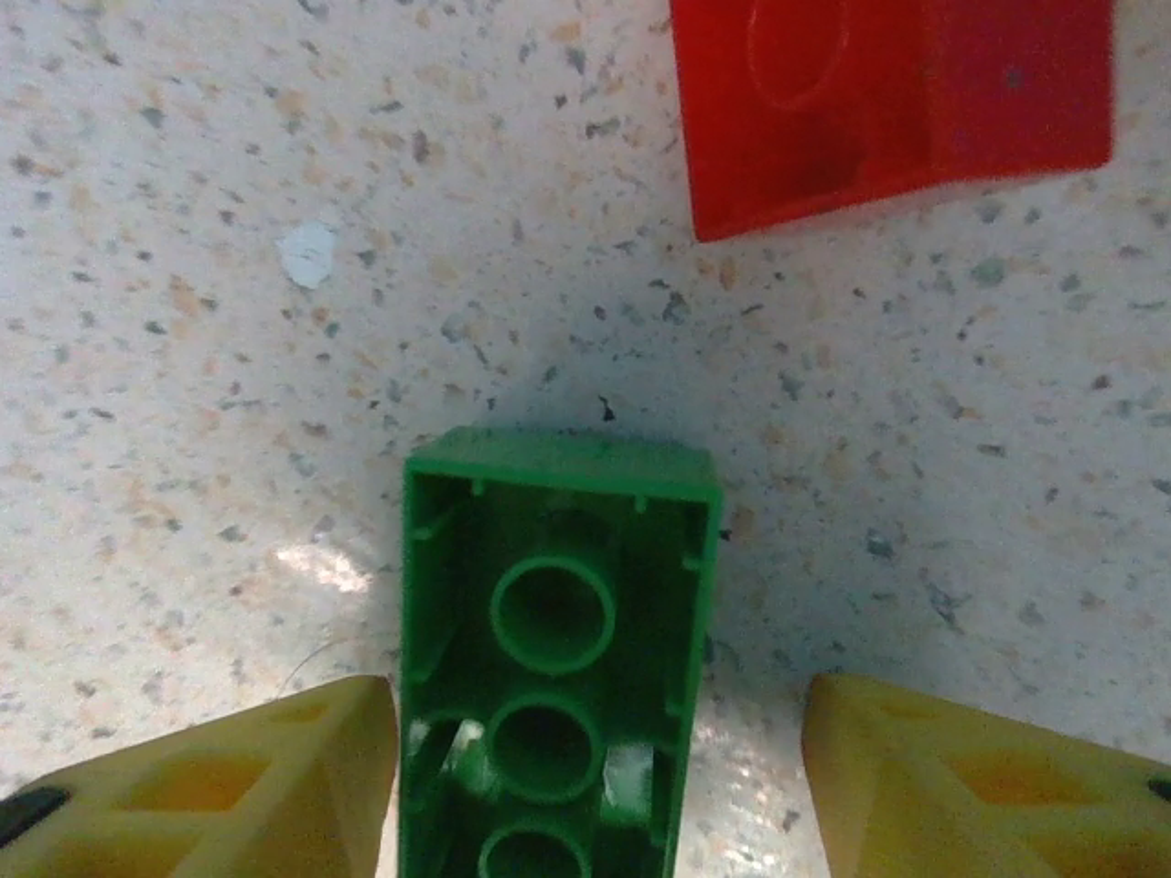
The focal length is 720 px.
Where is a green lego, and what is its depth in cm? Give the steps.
Location: (558, 553)
Edge pixels: (405, 652), (700, 657)
Apparent size = √((700 − 405)² + (657 − 652)²) = 295 px
True size ≈ 3.1 cm
Distance = focal length × true size / apparent size = 720 × 3.1 / 295 = 7.6 cm
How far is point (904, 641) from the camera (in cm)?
9.3
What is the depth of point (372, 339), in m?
0.092
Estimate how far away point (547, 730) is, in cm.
8.4
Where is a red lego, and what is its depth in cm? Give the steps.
Location: (827, 105)
Edge pixels: (683, 119), (1111, 119)
Apparent size = 1111 − 683 = 428 px
True size ≈ 3.7 cm
Distance = focal length × true size / apparent size = 720 × 3.7 / 428 = 6.2 cm
